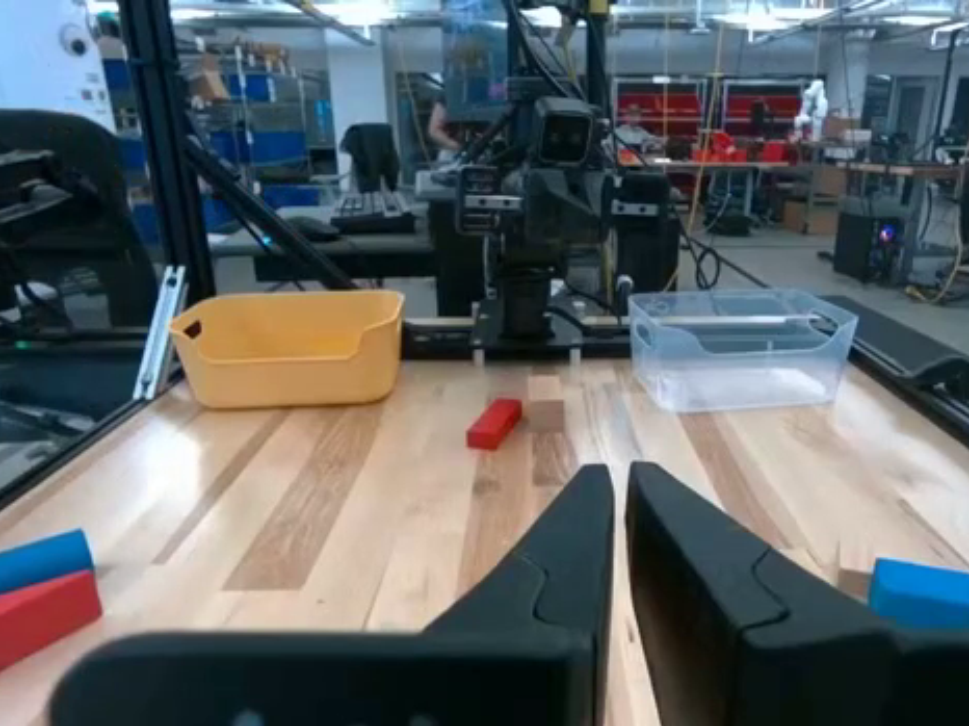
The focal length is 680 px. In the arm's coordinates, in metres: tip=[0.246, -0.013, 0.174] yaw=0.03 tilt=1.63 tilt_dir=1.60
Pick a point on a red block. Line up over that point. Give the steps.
Red block: at (3, 627)
Spot straight below the gripper: below the picture
Offset right in the picture ~ -0.273 m
Offset up in the picture ~ 0.171 m
Picture right, in the arm's axes = (cos(yaw), sin(yaw)) = (cos(0.03), sin(0.03)) = (1.000, 0.030)
Picture up, in the arm's axes = (-sin(yaw), cos(yaw)) = (-0.030, 1.000)
Move = offset right * picture right + offset up * picture up = -0.273 * (1.000, 0.030) + 0.171 * (-0.030, 1.000) = (-0.278, 0.163) m
Target = tip + move = (0.246, -0.013) + (-0.278, 0.163) = (-0.032, 0.150) m
Distance to move = sqrt((-0.278)**2 + 0.163**2) = 0.322 m
Lined up before the move (within 0.02 m)? 0.322 >= 0.02, so no
